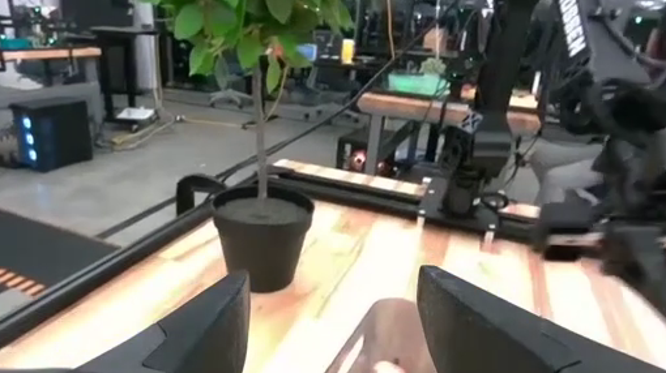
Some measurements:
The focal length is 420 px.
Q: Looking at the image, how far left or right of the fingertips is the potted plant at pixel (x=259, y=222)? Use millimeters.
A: left by 49
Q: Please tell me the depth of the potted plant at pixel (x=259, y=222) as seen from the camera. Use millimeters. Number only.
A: 470
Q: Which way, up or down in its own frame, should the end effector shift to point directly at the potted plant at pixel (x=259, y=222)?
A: down
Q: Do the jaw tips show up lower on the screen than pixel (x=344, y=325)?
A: no
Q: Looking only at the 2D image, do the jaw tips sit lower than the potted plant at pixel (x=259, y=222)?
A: yes
